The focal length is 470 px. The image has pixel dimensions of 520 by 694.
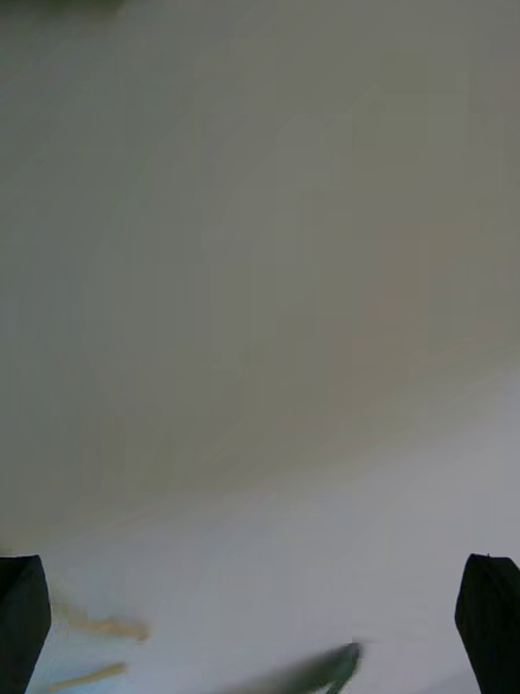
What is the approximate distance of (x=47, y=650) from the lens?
0.592ft

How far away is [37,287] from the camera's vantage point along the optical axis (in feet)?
0.308

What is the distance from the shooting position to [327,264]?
0.346ft

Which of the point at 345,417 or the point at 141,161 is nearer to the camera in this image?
the point at 141,161

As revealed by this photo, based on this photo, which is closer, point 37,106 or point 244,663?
point 37,106

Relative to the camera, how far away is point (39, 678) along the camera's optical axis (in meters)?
0.192

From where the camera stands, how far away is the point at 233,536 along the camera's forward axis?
0.161 meters

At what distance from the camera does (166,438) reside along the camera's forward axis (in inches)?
4.98

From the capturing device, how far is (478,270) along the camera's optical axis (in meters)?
0.115

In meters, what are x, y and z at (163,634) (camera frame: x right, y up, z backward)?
(-0.040, -0.120, -0.192)

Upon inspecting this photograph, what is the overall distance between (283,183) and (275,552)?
136 mm

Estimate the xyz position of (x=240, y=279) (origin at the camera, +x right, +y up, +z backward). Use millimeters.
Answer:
(-4, 15, -103)

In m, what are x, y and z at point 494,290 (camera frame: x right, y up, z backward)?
(0.061, 0.015, -0.120)

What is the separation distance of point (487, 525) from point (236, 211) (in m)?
0.177

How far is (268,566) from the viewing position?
0.178 meters

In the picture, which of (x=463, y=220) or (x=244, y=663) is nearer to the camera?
(x=463, y=220)

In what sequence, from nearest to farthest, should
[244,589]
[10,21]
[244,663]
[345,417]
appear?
[10,21], [345,417], [244,589], [244,663]

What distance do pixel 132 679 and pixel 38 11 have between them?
249 mm

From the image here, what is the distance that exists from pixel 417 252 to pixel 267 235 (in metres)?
0.037

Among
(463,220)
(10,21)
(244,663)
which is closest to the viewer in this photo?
(10,21)

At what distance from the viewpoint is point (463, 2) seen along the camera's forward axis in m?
0.080

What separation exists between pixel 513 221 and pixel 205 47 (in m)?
0.079

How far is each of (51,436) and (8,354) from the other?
0.027 m
